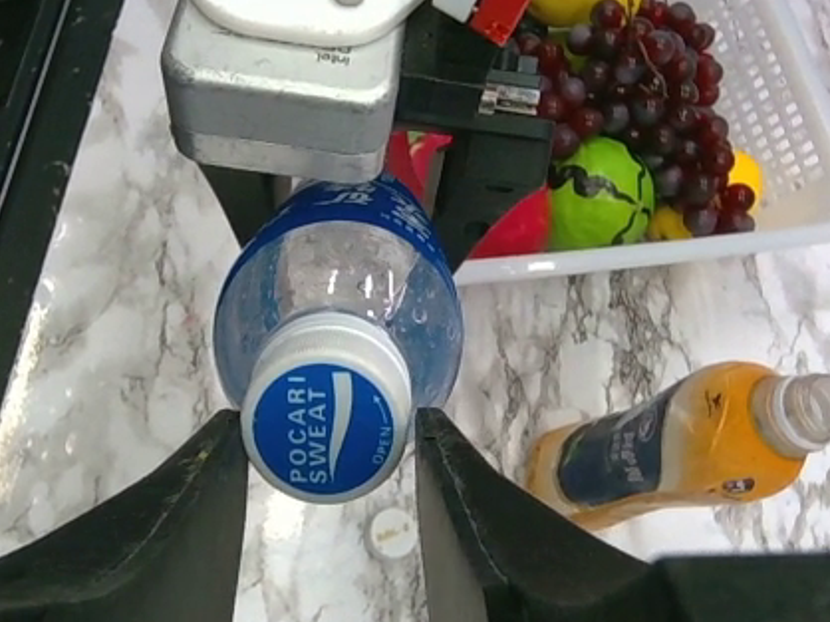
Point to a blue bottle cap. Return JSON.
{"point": [326, 426]}
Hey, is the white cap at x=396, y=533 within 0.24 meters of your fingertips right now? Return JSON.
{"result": false}
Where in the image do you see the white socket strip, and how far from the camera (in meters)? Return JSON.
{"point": null, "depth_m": null}
